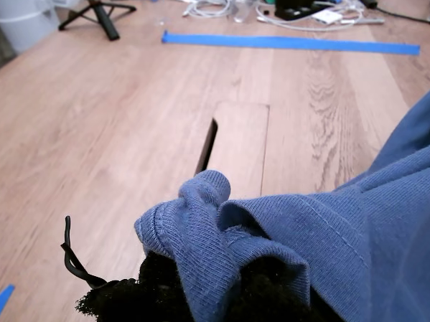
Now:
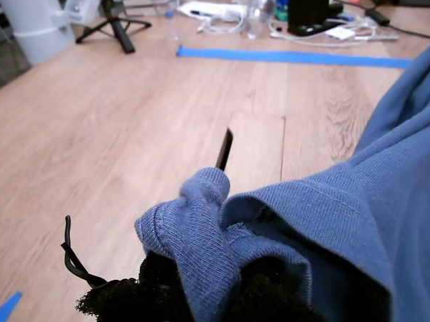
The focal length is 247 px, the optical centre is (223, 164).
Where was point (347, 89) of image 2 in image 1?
[331, 75]
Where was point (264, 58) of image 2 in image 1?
[250, 44]
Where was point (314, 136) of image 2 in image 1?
[297, 125]
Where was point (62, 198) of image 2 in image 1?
[49, 192]
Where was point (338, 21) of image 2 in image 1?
[326, 3]
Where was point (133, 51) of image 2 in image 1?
[118, 37]
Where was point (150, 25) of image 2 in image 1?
[135, 9]
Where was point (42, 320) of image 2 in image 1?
[35, 309]
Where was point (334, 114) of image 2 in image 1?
[317, 101]
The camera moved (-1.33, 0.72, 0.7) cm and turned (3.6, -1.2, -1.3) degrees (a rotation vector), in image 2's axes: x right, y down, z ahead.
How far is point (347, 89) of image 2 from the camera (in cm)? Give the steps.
Match in image 1: (331, 75)
Lens distortion: small
Corrected for the turn = (331, 75) rotated by (-3.6, 1.2, 1.3) degrees = (337, 94)
Disparity in x = 337 - 347 = -10 px
Pixels from centre = 337 - 223 = 114 px
Depth = (focal length × move right - pixels from centre × move ahead) / disparity = (247 × (-1.33) - 114 × 0.7) / (-10) = (-328.51 - 79.8) / (-10) = -408.31 / (-10) = 40.8 cm
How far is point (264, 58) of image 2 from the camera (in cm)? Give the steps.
Match in image 1: (250, 44)
Lens distortion: small
Corrected for the turn = (250, 44) rotated by (-3.6, 1.2, 1.3) degrees = (257, 63)
Disparity in x = 257 - 264 = -7 px, too small to triangulate
Depth ≈ 52.2 cm
